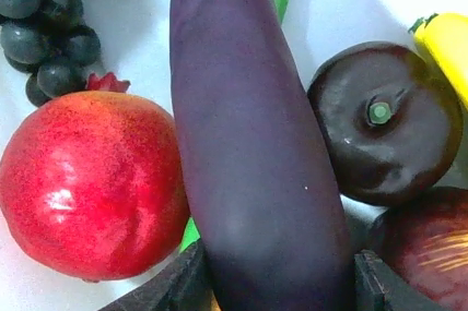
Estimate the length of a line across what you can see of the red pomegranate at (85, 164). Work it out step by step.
Real size: about 6.8 cm
Opposite edges: (73, 93), (106, 280)
Size in pixels = sqrt((106 - 73)^2 + (280 - 93)^2) = 190 px
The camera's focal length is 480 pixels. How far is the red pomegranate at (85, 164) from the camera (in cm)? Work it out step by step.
Depth = focal length * real size / size in pixels = 480 * 6.8 / 190 = 17.2 cm
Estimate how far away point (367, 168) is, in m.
0.168
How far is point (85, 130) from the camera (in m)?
0.161
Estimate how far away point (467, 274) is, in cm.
16.2
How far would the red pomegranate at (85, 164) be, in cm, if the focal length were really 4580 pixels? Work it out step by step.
Depth = focal length * real size / size in pixels = 4580 * 6.8 / 190 = 163.9 cm
